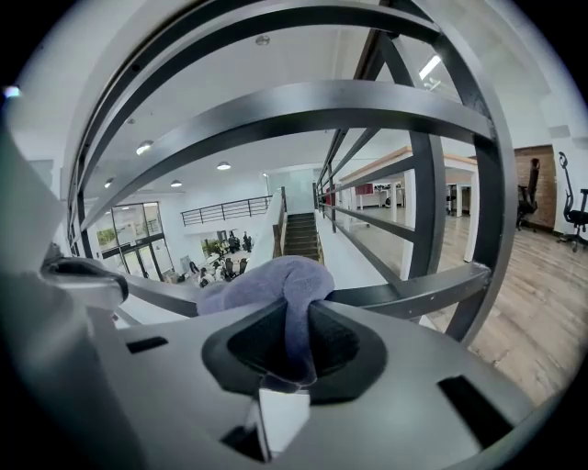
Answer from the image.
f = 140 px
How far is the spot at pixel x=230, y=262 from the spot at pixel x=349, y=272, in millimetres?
Roughly 6255 mm in a straight line.
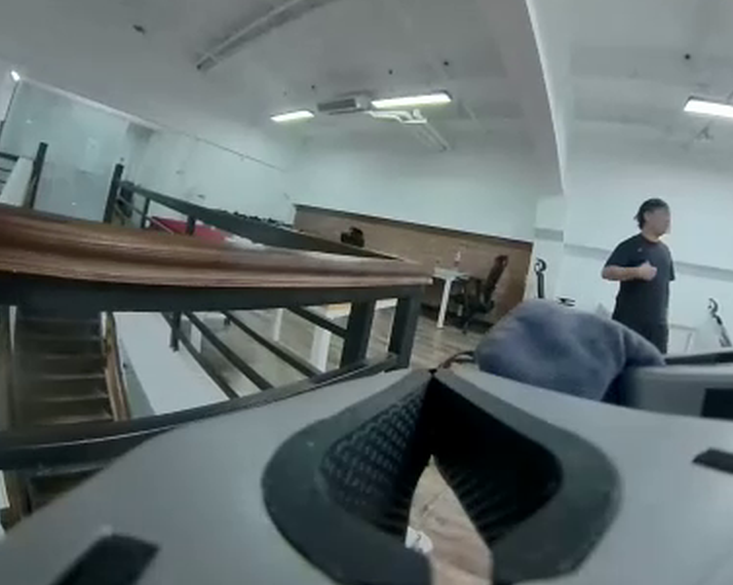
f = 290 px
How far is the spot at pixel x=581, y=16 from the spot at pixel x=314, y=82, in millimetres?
Roughly 4319 mm in a straight line.
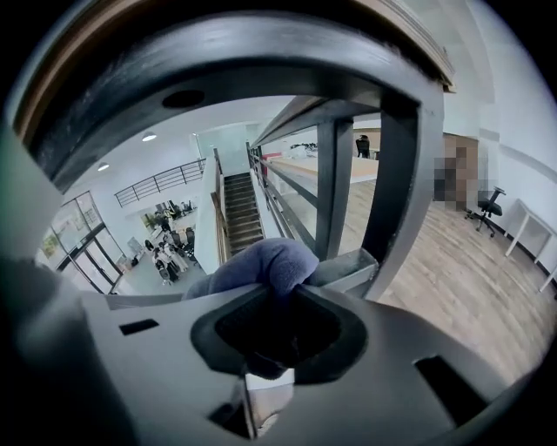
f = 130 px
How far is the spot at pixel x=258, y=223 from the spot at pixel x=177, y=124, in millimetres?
Roughly 5609 mm in a straight line.
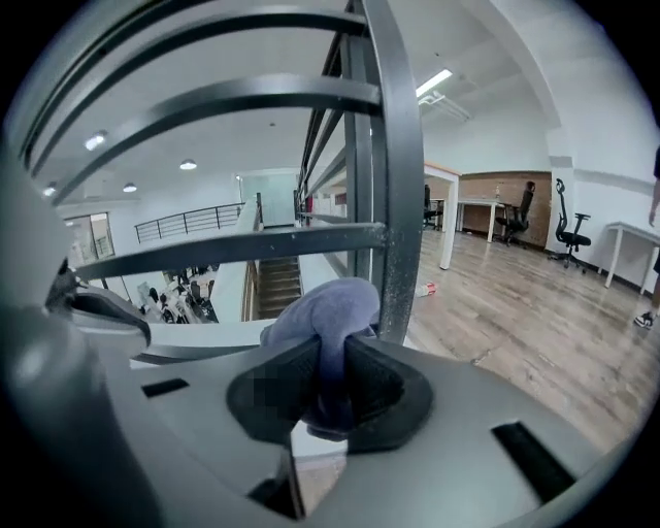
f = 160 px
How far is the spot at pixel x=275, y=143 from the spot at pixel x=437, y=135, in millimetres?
Roughly 5519 mm in a straight line.
